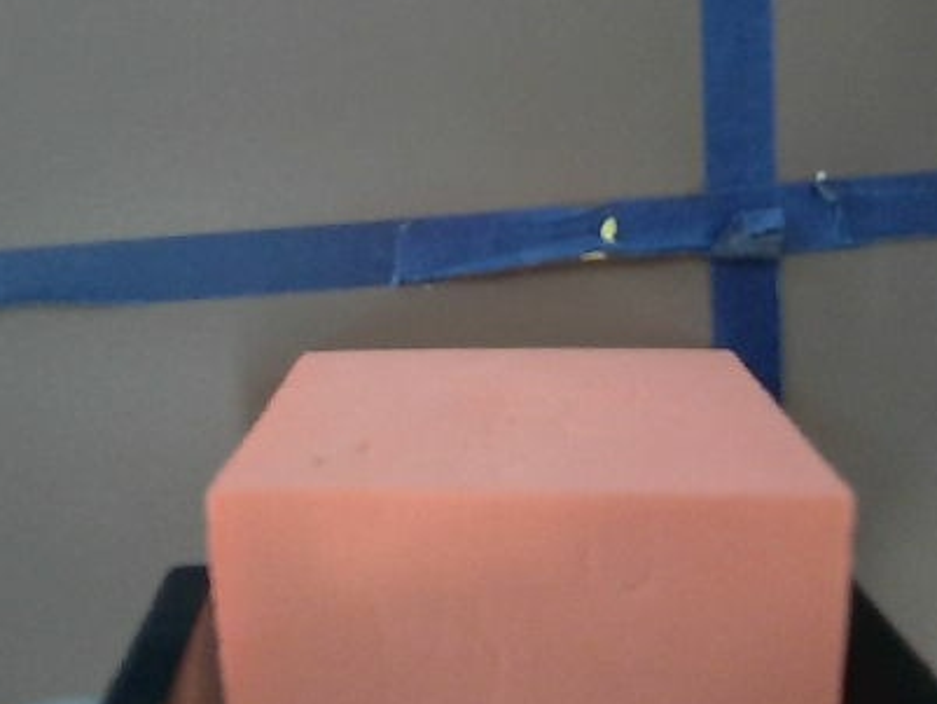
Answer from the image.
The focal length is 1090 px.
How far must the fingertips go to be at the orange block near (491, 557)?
Measured from the fingertips, the orange block near (491, 557) is 6.3 centimeters away.
